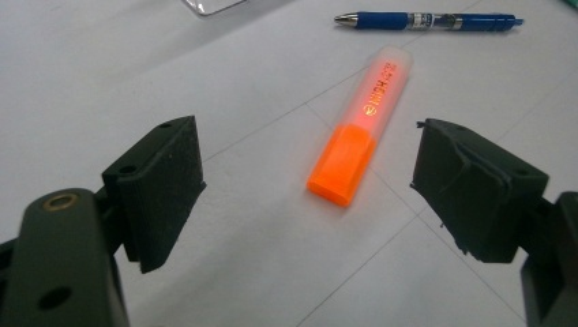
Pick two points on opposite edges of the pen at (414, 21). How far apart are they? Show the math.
True size ≈ 14.9 cm
Endpoints: (334, 20), (522, 23)
Size in pixels = √((522 - 334)² + (23 - 20)²) = 188 px
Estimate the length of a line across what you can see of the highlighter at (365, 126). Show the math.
True size ≈ 2.3 cm
Endpoints: (343, 115), (380, 133)
Size in pixels = √((380 - 343)² + (133 - 115)²) = 41 px
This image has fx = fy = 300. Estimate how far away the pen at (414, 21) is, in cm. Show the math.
Distance = focal length · true size / size in pixels = 300 · 14.9 / 188 = 23.8 cm
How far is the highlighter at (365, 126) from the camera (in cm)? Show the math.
Distance = focal length · true size / size in pixels = 300 · 2.3 / 41 = 16.8 cm
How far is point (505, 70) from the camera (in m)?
0.212
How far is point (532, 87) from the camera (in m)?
0.205
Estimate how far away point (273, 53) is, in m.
0.207
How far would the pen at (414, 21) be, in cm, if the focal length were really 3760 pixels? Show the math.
Distance = focal length · true size / size in pixels = 3760 · 14.9 / 188 = 298.0 cm
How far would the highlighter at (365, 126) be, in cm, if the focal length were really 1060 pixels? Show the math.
Distance = focal length · true size / size in pixels = 1060 · 2.3 / 41 = 59.5 cm
